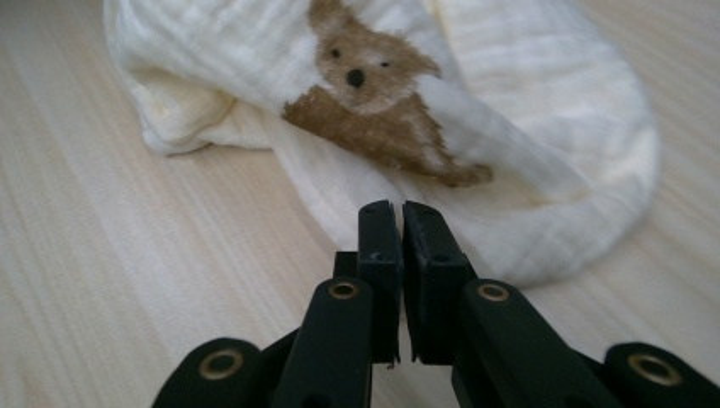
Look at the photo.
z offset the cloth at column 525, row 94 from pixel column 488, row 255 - 32mm
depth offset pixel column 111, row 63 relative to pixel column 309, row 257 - 39mm
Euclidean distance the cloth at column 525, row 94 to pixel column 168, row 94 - 124mm
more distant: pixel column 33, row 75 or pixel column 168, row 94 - pixel column 33, row 75
